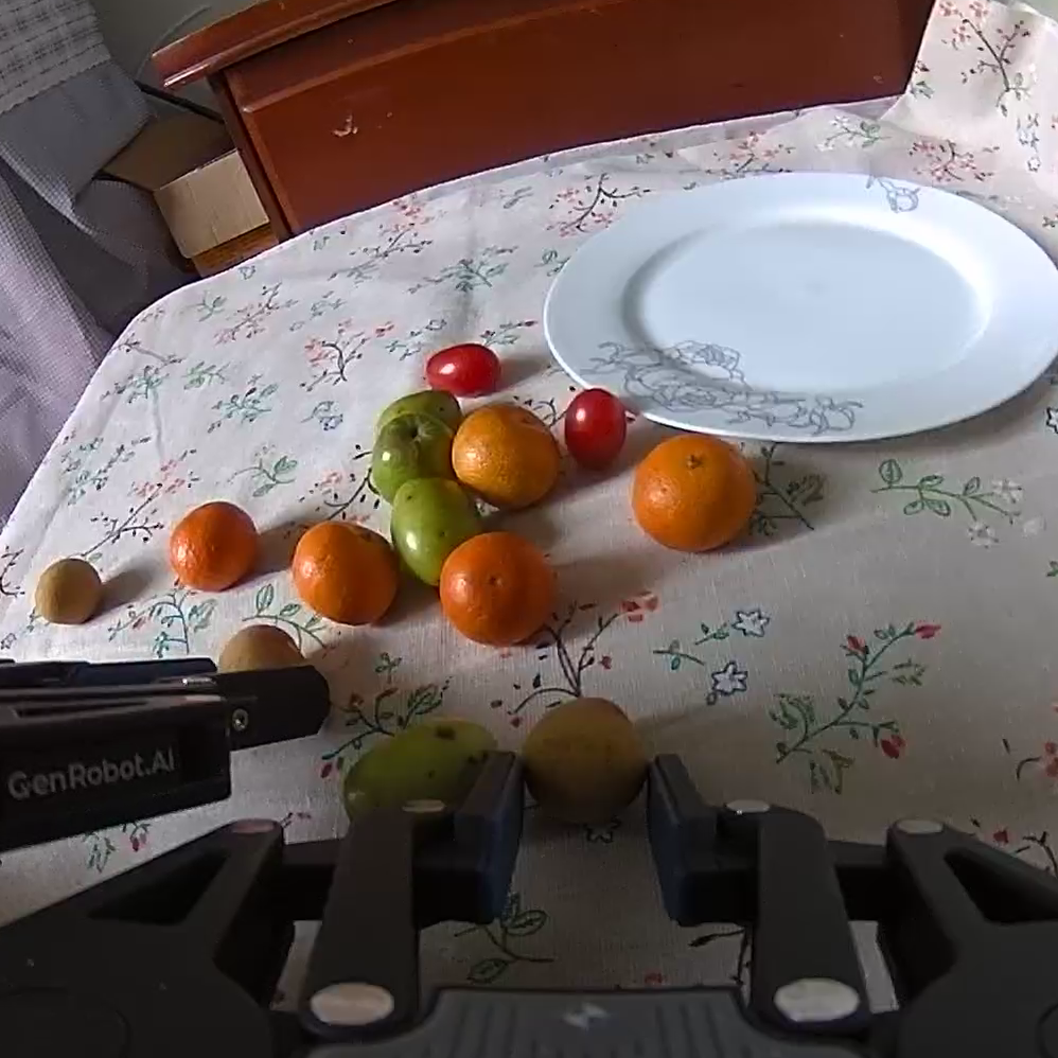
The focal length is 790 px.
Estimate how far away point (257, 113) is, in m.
0.386
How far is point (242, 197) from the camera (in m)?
0.541
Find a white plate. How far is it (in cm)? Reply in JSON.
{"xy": [808, 306], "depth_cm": 28.4}
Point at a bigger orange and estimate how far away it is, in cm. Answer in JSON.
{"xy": [501, 445], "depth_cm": 23.4}
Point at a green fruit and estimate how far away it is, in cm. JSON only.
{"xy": [437, 517], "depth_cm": 22.2}
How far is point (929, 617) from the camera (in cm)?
18.8
